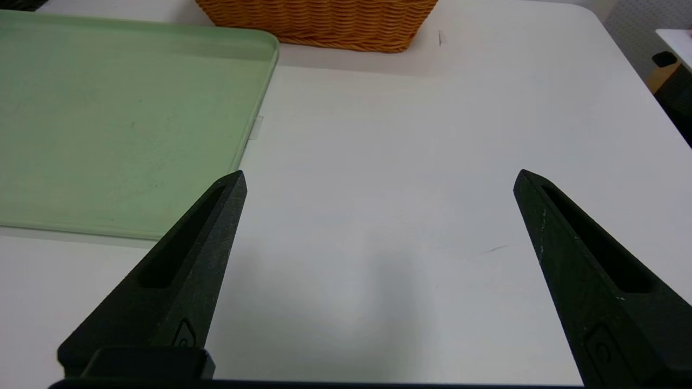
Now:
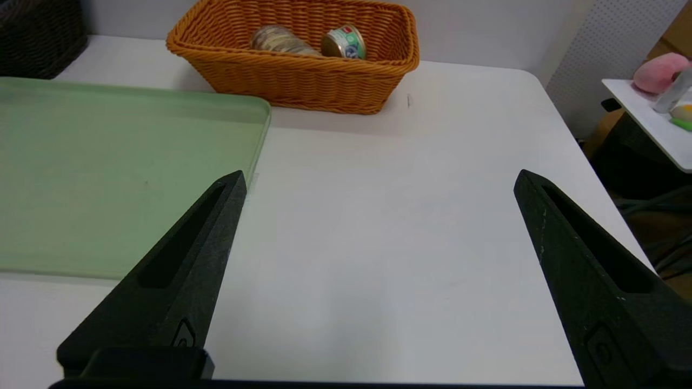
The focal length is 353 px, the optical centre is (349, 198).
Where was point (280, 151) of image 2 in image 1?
[288, 93]
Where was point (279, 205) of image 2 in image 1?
[285, 153]
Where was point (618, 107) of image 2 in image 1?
[673, 61]
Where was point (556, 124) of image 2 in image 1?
[619, 66]
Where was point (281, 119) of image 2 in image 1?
[290, 56]
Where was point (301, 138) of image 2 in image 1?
[314, 78]
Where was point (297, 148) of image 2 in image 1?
[308, 90]
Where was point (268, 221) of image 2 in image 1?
[273, 172]
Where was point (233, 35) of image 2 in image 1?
out of view
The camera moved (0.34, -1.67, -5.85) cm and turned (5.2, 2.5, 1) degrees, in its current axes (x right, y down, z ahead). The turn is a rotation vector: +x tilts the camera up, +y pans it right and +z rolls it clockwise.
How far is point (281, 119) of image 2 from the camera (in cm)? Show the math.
In image 1: (290, 56)
Lens distortion: small
Without the rotation = (290, 56) rotated by (-5.2, -2.5, -1) degrees = (274, 92)
Parallax in y = 92 − 119 = -27 px
Pixels from centre = 92 − 198 = -106 px
Depth = (focal length × move down − pixels from centre × move ahead) / parallax = (353 × (-1.67) − (-106) × (-5.85)) / (-27) = (-589.51 − 620.1) / (-27) = -1209.61 / (-27) = 44.8 cm
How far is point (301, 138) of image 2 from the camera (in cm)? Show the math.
In image 1: (314, 78)
Lens distortion: small
Without the rotation = (314, 78) rotated by (-5.2, -2.5, -1) degrees = (298, 113)
Parallax in y = 113 − 138 = -25 px
Pixels from centre = 113 − 198 = -85 px
Depth = (focal length × move down − pixels from centre × move ahead) / parallax = (353 × (-1.67) − (-85) × (-5.85)) / (-25) = (-589.51 − 497.25) / (-25) = -1086.76 / (-25) = 43.5 cm
